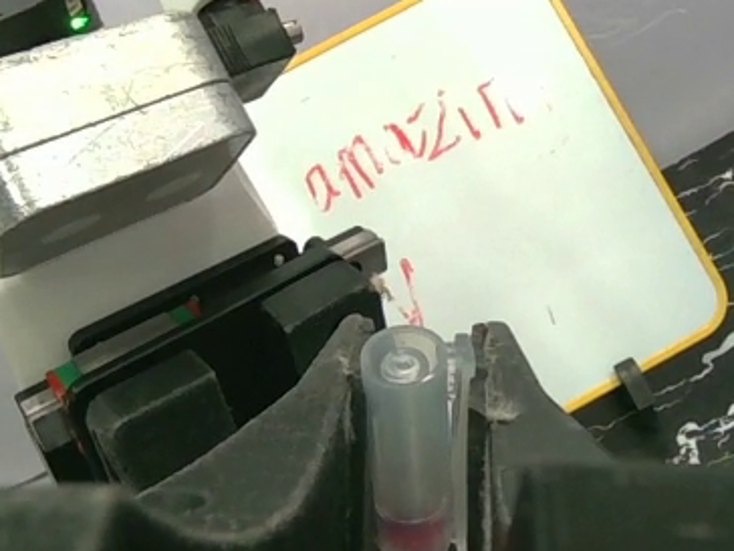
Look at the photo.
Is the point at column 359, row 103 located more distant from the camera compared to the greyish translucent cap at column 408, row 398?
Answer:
yes
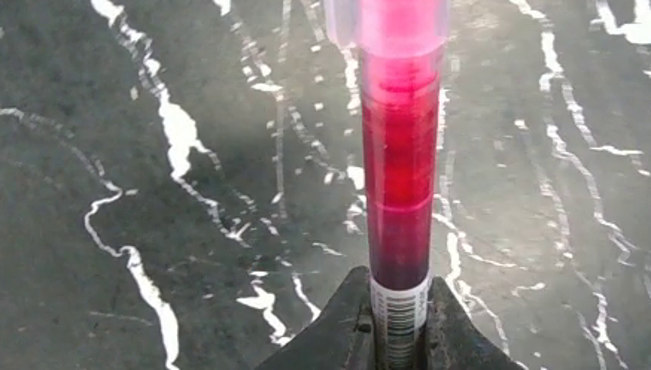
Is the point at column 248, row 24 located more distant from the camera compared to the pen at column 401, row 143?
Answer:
yes
